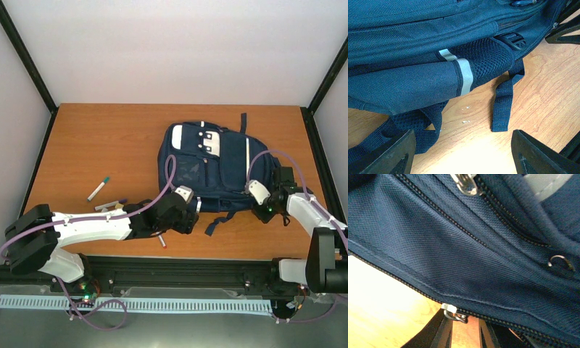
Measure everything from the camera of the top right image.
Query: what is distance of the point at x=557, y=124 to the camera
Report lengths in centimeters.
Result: Roughly 22.8 cm.
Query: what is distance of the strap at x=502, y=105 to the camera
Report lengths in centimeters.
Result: Roughly 19.4 cm.
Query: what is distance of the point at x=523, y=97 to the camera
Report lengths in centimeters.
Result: Roughly 22.5 cm.
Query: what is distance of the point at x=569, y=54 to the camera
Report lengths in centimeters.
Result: Roughly 28.6 cm.
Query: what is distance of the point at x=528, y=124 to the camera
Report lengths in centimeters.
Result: Roughly 21.3 cm.
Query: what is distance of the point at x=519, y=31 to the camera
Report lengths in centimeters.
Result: Roughly 17.0 cm.
